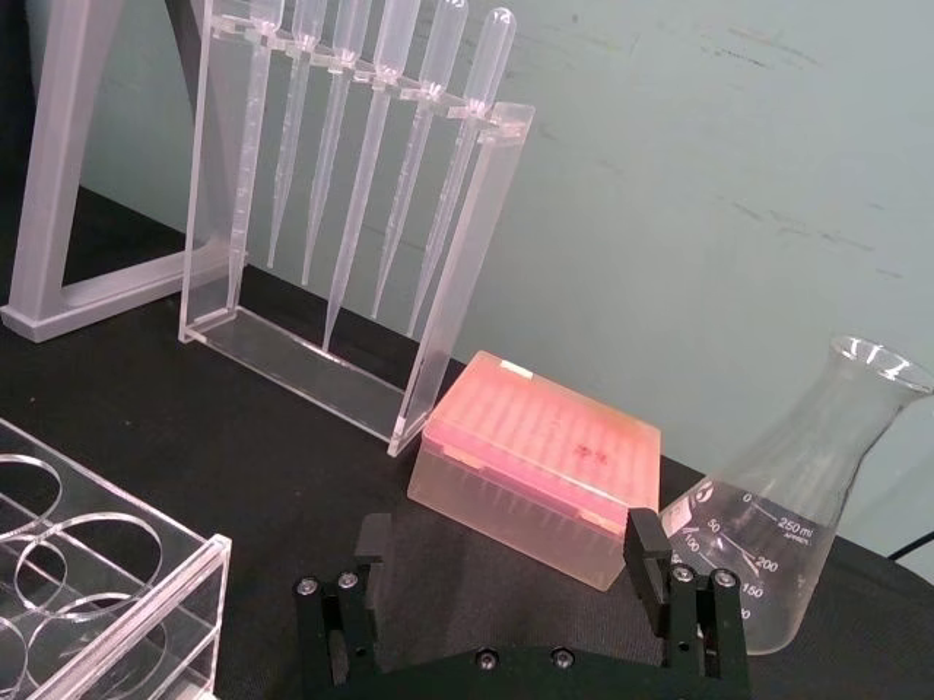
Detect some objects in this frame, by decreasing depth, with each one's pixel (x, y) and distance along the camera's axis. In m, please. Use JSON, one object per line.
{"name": "clear acrylic pipette stand", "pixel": [213, 314], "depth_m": 0.364}
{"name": "clear plastic transfer pipette", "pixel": [283, 169], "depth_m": 0.310}
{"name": "clear plastic transfer pipette", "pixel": [253, 136], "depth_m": 0.308}
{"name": "clear acrylic tube rack", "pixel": [203, 129], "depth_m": 0.292}
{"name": "clear plastic transfer pipette", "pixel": [327, 143], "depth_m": 0.291}
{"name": "clear plastic transfer pipette", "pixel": [415, 159], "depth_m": 0.285}
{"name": "pink pipette tip box", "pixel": [552, 473], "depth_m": 0.271}
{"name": "clear plastic transfer pipette", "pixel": [393, 54], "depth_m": 0.264}
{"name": "glass Erlenmeyer flask", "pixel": [771, 516], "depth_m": 0.257}
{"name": "clear plastic transfer pipette", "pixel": [498, 31], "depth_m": 0.240}

